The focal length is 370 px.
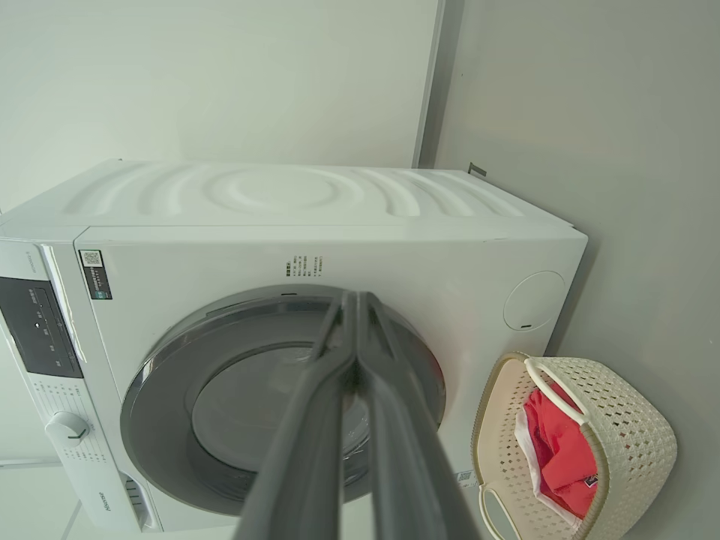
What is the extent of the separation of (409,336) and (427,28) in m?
0.825

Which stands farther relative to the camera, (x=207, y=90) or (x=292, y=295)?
(x=207, y=90)

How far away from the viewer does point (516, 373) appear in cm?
55.7

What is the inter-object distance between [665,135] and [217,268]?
0.594 meters

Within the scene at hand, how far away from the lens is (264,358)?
1.676 ft

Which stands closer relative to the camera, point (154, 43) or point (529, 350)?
point (529, 350)

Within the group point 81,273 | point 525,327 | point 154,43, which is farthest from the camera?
point 154,43

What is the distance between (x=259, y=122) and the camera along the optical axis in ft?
3.222

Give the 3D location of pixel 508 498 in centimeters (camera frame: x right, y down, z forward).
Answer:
(25.8, 39.6, 60.7)

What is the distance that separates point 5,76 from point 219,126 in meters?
0.499

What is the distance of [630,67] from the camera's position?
1.708 ft

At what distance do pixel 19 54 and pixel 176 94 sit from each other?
0.354m

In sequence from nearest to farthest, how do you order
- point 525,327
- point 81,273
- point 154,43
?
point 81,273, point 525,327, point 154,43

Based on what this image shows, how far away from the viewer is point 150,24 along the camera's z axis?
83.2 centimetres

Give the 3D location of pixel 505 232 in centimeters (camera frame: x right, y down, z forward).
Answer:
(20.1, -5.1, 51.8)

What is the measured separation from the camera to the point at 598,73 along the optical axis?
1.871 feet

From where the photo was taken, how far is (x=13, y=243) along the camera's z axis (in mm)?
378

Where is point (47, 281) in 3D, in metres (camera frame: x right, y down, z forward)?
(-0.362, 0.012, 0.397)

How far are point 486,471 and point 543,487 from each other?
0.113 m

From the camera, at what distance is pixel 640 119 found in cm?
50.7

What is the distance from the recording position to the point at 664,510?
436mm

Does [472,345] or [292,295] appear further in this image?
[472,345]

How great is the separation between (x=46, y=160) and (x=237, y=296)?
834 millimetres
